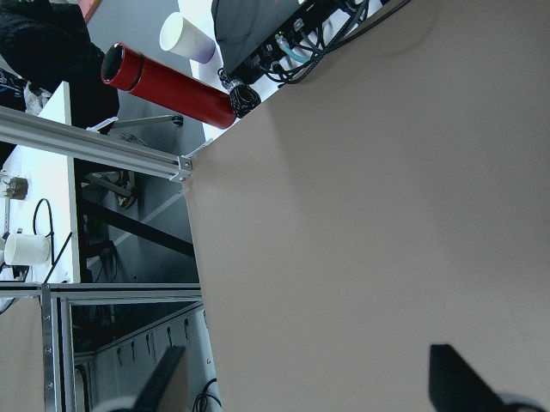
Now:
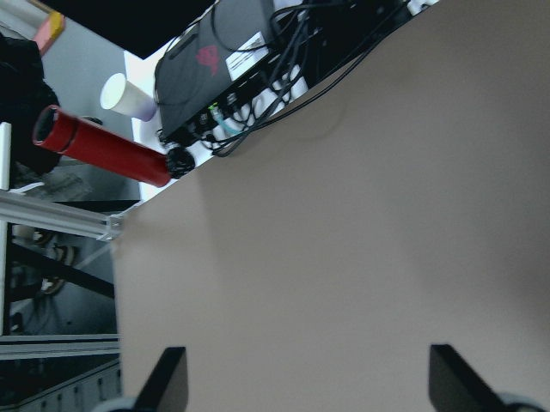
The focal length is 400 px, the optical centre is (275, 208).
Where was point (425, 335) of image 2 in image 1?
[485, 292]
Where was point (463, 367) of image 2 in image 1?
on the gripper
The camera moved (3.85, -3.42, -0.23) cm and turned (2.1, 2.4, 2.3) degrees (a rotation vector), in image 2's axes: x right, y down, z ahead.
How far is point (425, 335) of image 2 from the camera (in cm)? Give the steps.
In image 1: (485, 292)
Lens distortion: small
Corrected for the turn = (485, 292) rotated by (-2.1, -2.4, -2.3) degrees = (469, 297)
Shift in x = 469 - 425 = 44 px
Pixels from centre = 469 - 275 = 194 px
Depth = (focal length * move right - pixels from centre * move ahead) / shift = (400 * 3.85 - 194 * (-0.23)) / 44 = (1540 - (-44.62)) / 44 = 1584.62 / 44 = 36.0 cm
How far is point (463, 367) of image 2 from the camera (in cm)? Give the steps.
In image 1: it moves with the camera, so can't triangulate
Depth: about 11.8 cm
